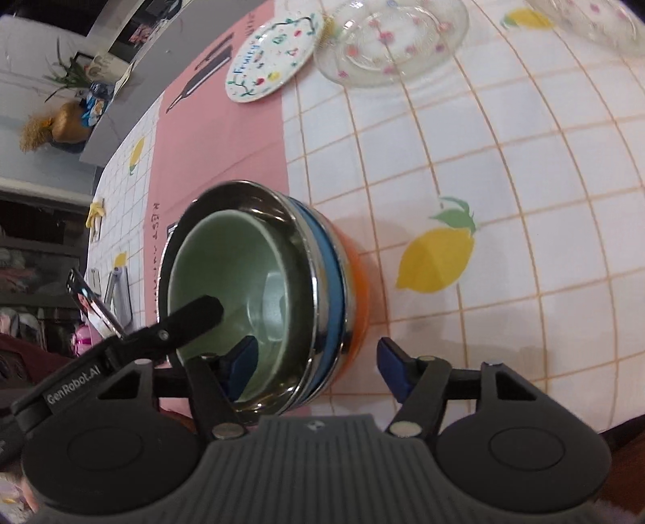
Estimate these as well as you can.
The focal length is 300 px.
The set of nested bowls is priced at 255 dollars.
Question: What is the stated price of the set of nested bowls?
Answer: 255 dollars

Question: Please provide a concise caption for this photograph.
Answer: A robotic gripper is positioned before a stack of nested bowls on a patterned table covering.

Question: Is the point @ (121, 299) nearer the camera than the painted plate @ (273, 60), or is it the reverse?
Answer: painted plate

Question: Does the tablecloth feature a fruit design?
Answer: Yes, it does.

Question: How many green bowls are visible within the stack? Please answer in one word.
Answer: One

